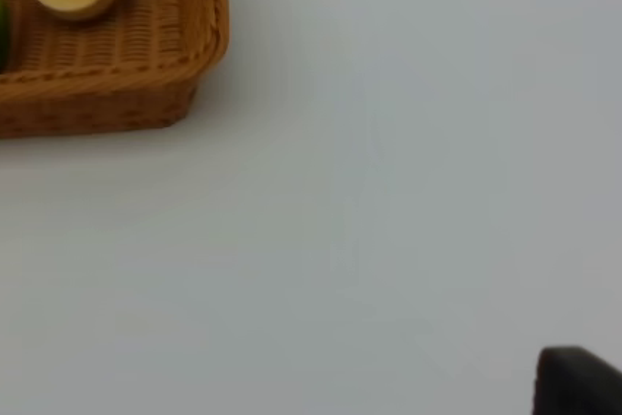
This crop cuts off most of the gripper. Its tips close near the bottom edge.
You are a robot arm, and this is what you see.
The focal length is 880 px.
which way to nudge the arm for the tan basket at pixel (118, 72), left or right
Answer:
left
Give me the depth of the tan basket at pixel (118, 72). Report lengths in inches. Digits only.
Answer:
19.2
